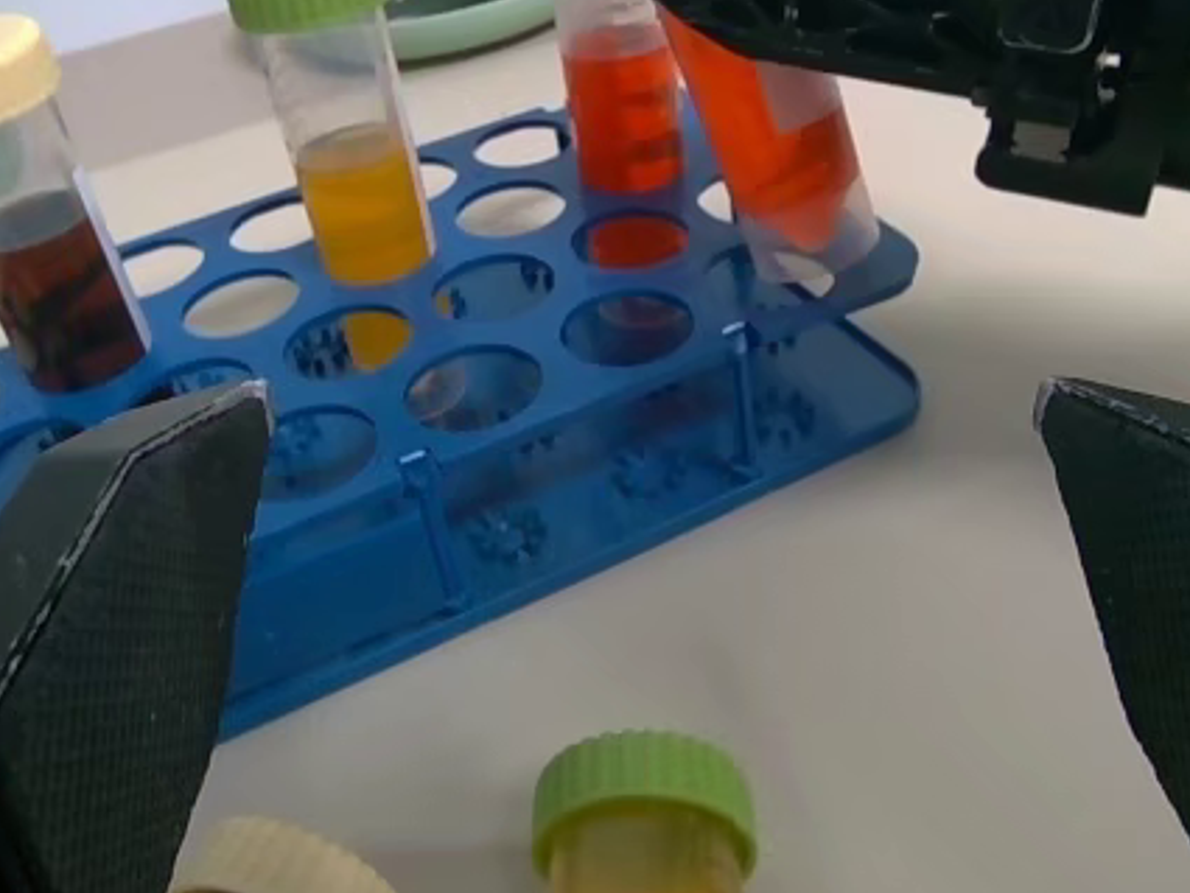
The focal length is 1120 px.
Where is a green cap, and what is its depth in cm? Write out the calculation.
Location: (639, 765)
Edge pixels: (536, 802), (751, 802)
Apparent span = 751 - 536 = 215 px
Physical span ≈ 3.2 cm
Depth = focal length × physical span / apparent span = 1120 × 3.2 / 215 = 16.7 cm
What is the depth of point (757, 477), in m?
0.246
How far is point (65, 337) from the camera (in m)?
0.237
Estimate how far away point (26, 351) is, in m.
0.238
